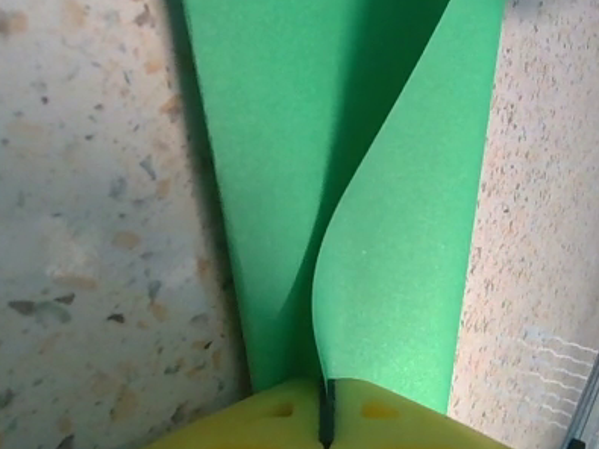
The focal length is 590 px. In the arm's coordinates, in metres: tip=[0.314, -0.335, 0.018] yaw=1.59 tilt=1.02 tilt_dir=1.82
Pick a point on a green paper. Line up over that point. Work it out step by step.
Green paper: at (344, 43)
Spot straight below the gripper: (287, 395)
Gap right in the image ≈ 0.006 m
Gap up in the image ≈ 0.056 m
Image right, in the arm's axes = (cos(yaw), sin(yaw)) = (cos(1.59), sin(1.59)) = (-0.019, 1.000)
Image up, in the arm's axes = (-sin(yaw), cos(yaw)) = (-1.000, -0.019)
Move = gap right × image right + gap up × image up = 0.006 × (-0.019, 1.000) + 0.056 × (-1.000, -0.019) = (-0.056, 0.005) m
Target = tip + move = (0.314, -0.335) + (-0.056, 0.005) = (0.258, -0.330) m
Distance to move = √((-0.056)² + 0.005²) = 0.056 m
Lined up to begin with (within 0.02 m)? 0.056 ≥ 0.02, so no
